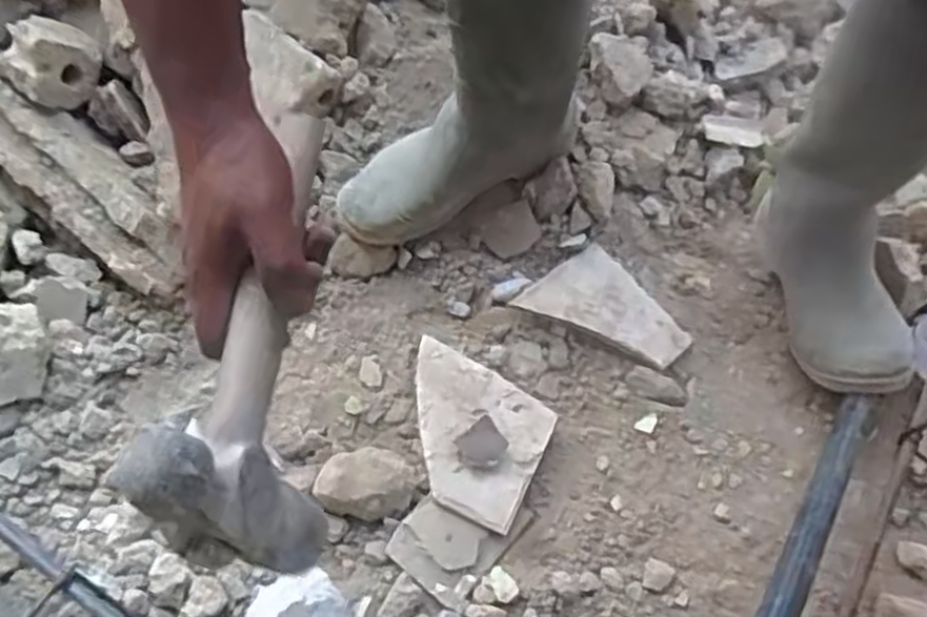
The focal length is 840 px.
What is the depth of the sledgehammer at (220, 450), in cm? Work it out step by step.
Edges: (281, 116), (287, 573)
Real size across the line of sight ≈ 26.3 cm
Size in pixels = √((287 − 281)² + (573 − 116)²) = 457 px
Depth = focal length × real size ÷ size in pixels = 840 × 26.3 ÷ 457 = 48.3 cm
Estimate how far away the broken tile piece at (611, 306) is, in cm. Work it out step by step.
Edges: (535, 281), (689, 348)
Real size across the line of sight ≈ 16.7 cm
Size in pixels = √((689 − 535)² + (348 − 281)²) = 168 px
Depth = focal length × real size ÷ size in pixels = 840 × 16.7 ÷ 168 = 83.5 cm
